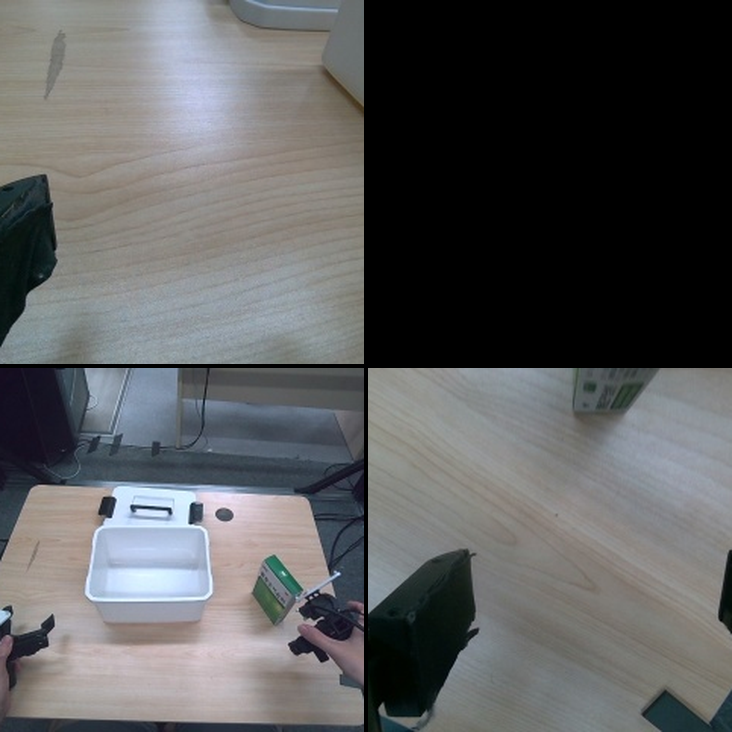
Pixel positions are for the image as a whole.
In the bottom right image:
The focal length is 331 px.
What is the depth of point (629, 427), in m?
0.165
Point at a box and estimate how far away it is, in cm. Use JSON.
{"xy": [612, 388], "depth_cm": 13.1}
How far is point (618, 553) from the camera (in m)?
0.175
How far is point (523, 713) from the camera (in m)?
0.186
